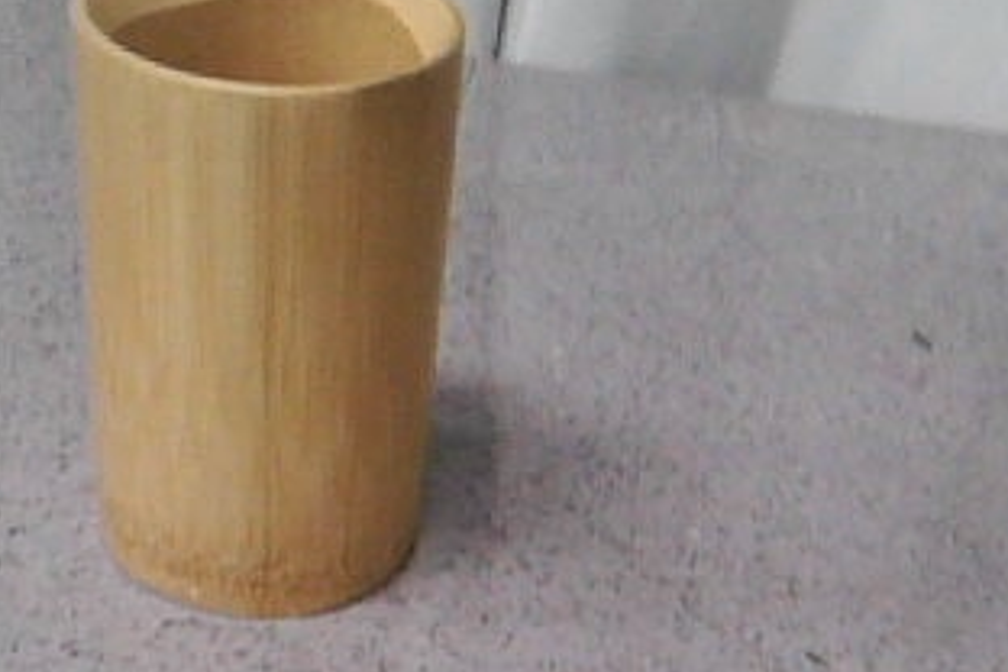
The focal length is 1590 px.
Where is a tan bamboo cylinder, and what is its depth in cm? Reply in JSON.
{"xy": [237, 479], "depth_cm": 34.9}
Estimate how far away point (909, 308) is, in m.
0.537
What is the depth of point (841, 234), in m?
0.578
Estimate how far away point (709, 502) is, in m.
0.433
